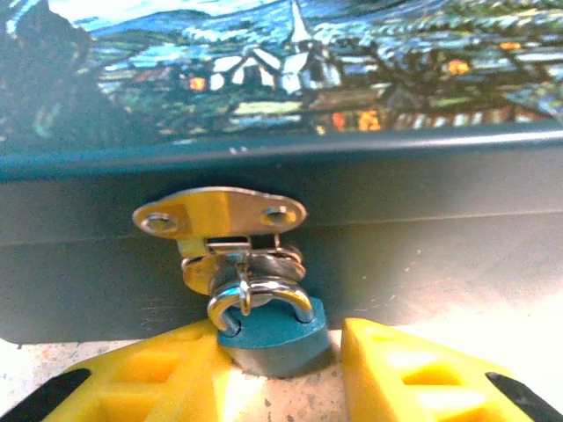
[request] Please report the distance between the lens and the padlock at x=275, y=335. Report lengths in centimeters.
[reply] The camera is 7.5 cm from the padlock at x=275, y=335.
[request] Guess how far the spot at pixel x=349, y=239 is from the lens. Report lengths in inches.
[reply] The camera is 2.5 in from the spot at pixel x=349, y=239.
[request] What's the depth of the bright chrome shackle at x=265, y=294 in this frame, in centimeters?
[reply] Around 6.6 cm.
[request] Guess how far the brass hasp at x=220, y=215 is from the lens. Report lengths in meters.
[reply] I'd estimate 0.050 m.
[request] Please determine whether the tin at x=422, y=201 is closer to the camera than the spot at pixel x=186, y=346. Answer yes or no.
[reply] Yes.
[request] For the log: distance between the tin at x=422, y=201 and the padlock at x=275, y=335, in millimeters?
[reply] Somewhere around 44 mm.
